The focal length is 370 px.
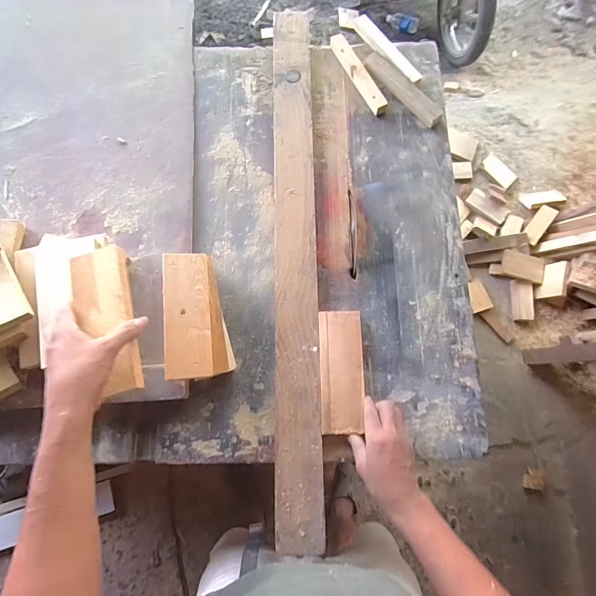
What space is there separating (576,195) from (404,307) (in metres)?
1.592

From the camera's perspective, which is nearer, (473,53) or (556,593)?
(556,593)

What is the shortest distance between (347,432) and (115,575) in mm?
1308

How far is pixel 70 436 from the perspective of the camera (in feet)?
1.187

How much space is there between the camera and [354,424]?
1.894 ft

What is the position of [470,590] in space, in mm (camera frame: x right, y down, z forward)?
(195, 330, 422)

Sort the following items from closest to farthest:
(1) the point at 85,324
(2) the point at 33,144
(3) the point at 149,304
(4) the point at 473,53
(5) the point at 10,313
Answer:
(1) the point at 85,324, (5) the point at 10,313, (3) the point at 149,304, (2) the point at 33,144, (4) the point at 473,53

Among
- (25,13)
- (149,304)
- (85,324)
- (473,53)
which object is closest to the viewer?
(85,324)

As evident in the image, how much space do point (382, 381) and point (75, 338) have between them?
446 millimetres

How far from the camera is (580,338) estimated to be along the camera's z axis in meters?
1.217

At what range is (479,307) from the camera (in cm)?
152.1

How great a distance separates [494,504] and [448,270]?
3.864 ft

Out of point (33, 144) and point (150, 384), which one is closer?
point (150, 384)

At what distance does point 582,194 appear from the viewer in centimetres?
167.5

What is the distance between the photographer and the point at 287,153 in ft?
2.280

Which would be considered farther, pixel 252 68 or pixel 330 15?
pixel 330 15

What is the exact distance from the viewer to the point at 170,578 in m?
1.359

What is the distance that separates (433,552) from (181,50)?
3.186 feet

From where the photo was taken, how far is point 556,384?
145.9cm

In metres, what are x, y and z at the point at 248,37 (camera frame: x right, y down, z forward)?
(-0.266, -1.416, 2.003)

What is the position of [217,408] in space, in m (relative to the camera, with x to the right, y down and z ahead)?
(-0.132, 0.181, 0.606)

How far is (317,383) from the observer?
0.593 m

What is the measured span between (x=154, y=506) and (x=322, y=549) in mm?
1103
